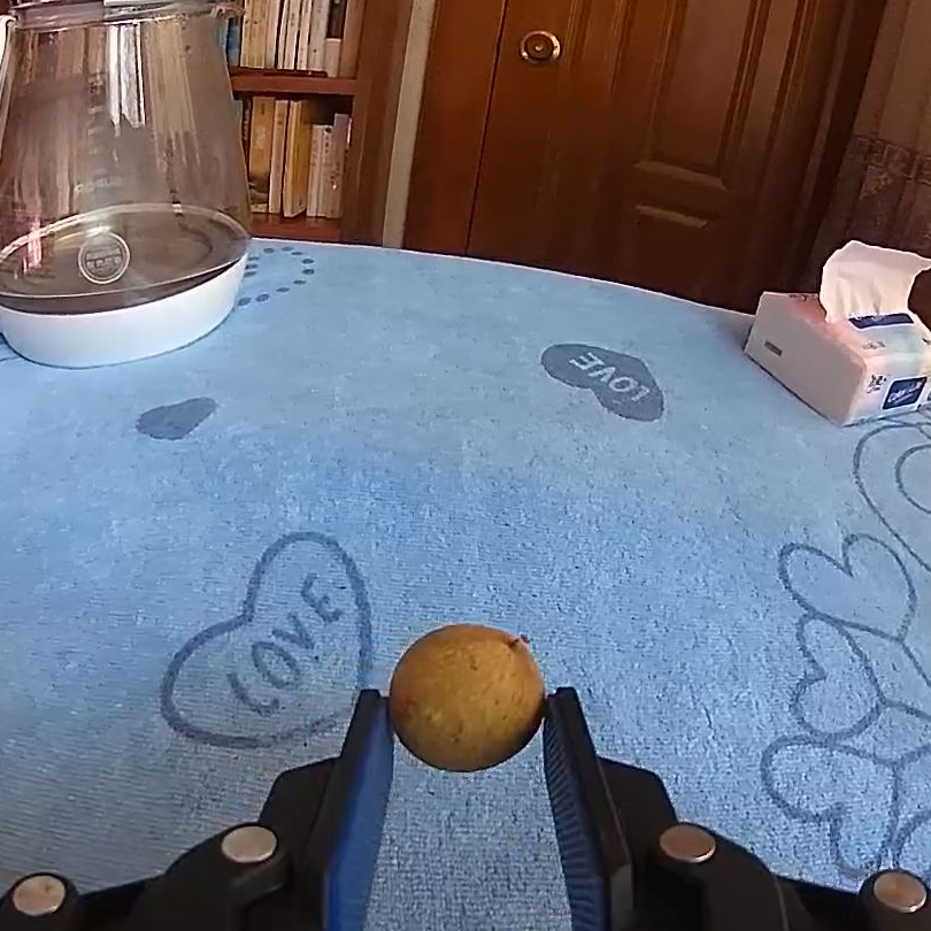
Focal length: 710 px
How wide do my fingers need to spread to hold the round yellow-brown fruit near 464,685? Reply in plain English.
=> About 2.5 cm.
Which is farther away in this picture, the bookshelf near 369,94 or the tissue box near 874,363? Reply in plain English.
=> The bookshelf is deeper.
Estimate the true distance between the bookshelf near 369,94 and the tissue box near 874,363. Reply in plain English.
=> roughly 97.5 cm
